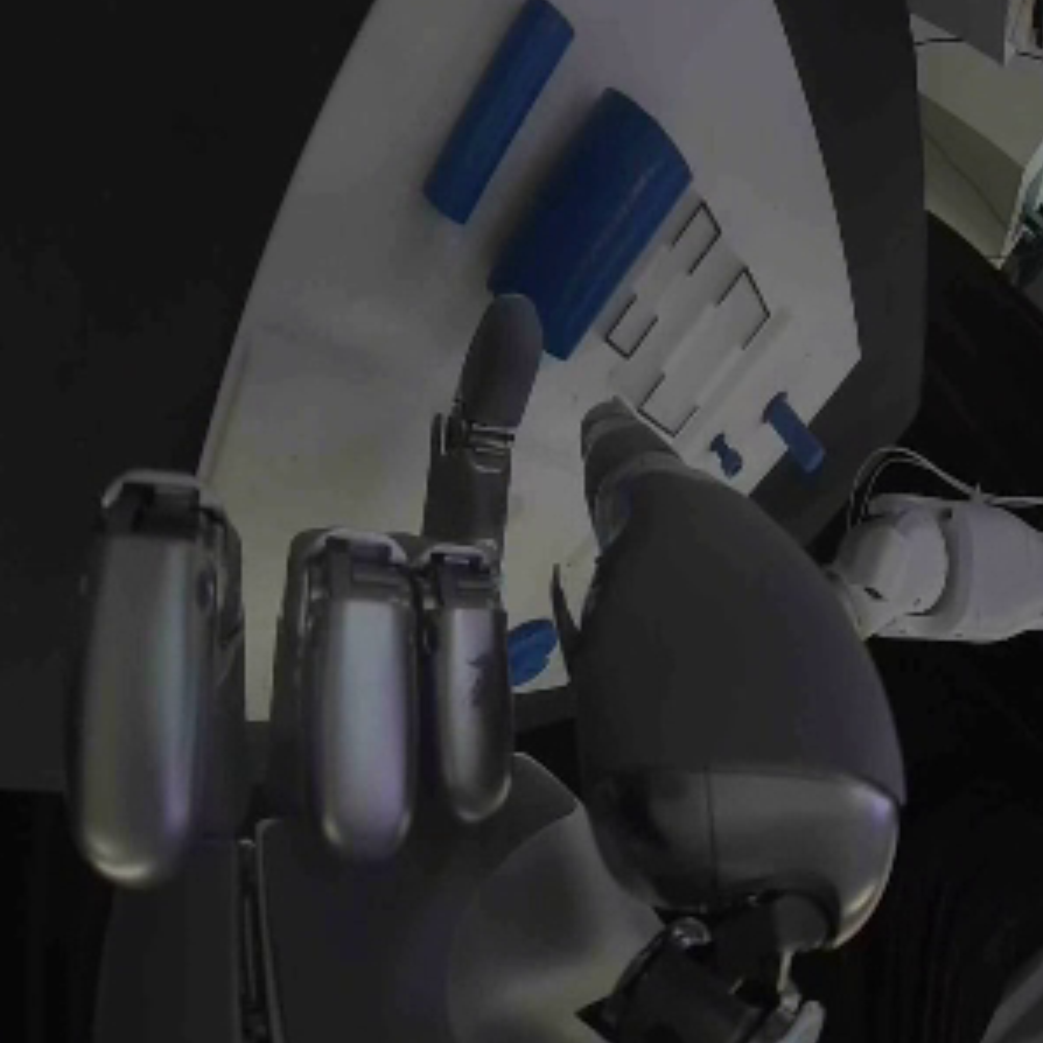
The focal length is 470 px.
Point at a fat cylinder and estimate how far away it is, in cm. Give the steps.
Position in the image: (593, 229)
Opposite edges: (538, 191), (636, 258)
Size in pixels = sqrt((636 - 538)^2 + (258 - 191)^2) = 119 px
Actual size ≈ 3.1 cm
Distance from the camera = focal length * actual size / size in pixels = 470 * 3.1 / 119 = 12.2 cm
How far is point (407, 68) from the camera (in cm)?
9.8
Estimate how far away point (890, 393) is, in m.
0.404
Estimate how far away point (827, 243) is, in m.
0.205
